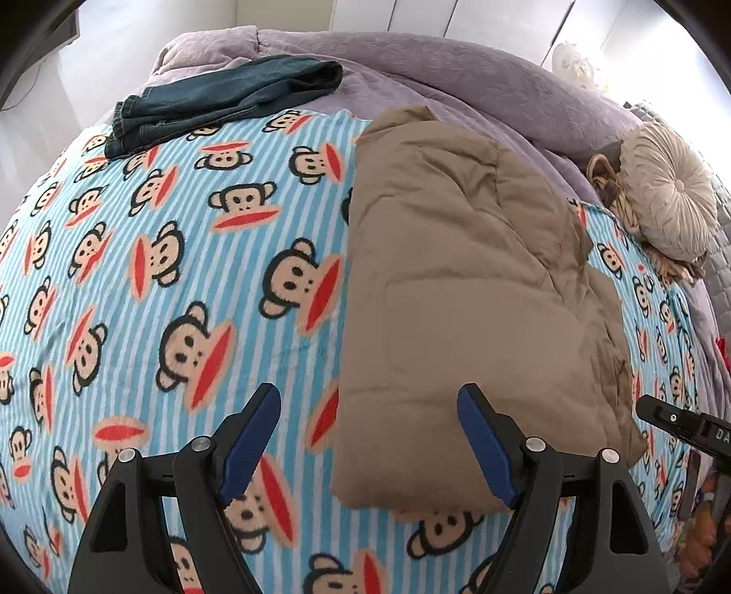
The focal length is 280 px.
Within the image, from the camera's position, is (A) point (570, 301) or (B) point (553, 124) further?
(B) point (553, 124)

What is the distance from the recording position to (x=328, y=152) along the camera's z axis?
0.33 m

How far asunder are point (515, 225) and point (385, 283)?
115mm

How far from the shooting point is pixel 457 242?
0.534 feet

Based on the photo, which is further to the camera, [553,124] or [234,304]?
[553,124]

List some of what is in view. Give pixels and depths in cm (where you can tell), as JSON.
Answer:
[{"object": "monkey-print blanket", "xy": [183, 274], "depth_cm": 22.1}, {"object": "round cream cushion", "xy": [672, 197]}, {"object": "purple quilt", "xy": [457, 69]}, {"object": "tan padded jacket", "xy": [466, 283], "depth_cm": 15.3}]

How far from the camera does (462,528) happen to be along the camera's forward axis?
7.13 inches

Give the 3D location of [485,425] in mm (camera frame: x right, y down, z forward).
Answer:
(41, 39, 85)

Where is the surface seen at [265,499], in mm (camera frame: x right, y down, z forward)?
(-77, 142, 168)

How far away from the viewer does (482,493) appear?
11.3 centimetres

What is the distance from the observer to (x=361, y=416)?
0.454 feet

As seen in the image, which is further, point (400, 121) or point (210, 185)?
point (210, 185)

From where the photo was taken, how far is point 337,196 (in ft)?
0.97

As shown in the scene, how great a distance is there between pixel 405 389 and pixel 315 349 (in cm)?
10.8

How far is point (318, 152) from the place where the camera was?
0.32m

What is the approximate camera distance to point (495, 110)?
19.61 inches

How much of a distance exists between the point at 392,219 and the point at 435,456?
0.465ft

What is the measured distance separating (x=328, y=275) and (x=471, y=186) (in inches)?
5.74
